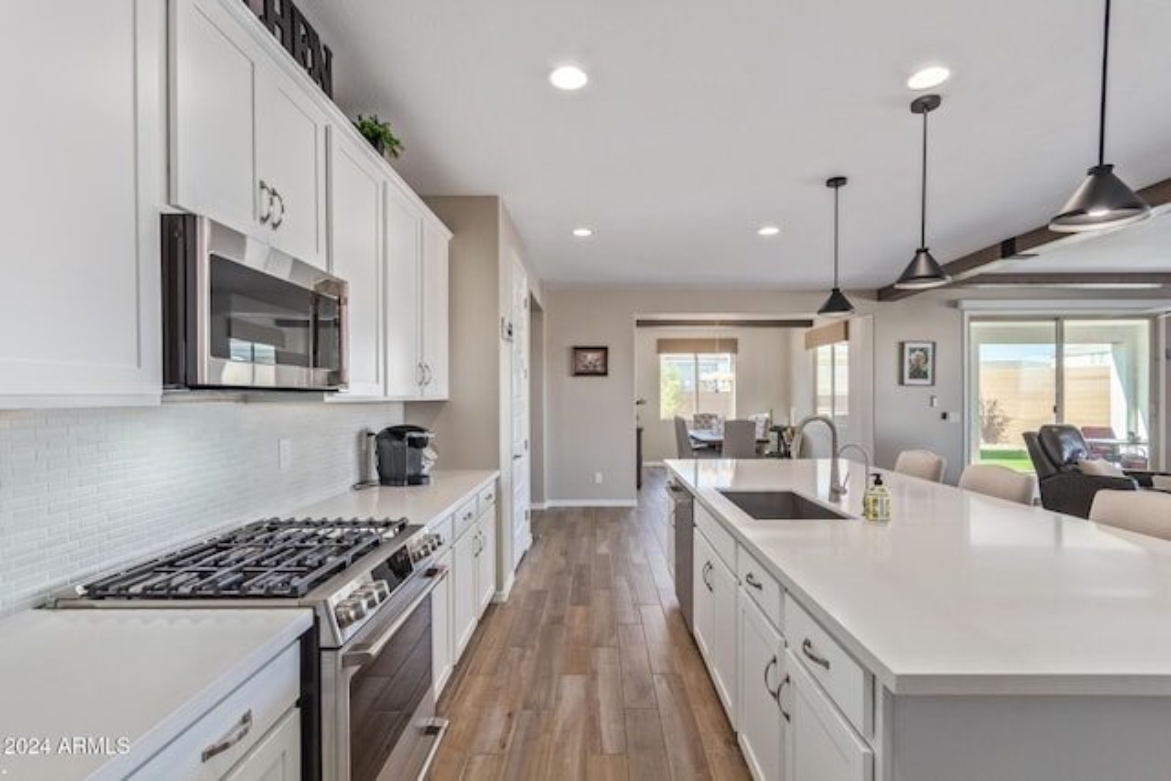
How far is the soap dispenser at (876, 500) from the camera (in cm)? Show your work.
Endpoints: (877, 471), (876, 521)
Physical size ~ 17.8 cm
Size in the image = sqrt((877 - 876)**2 + (521 - 471)**2) = 50 px
Focal length ~ 540 px
Depth = focal length * physical size / size in the image = 540 * 17.8 / 50 = 192.2 cm
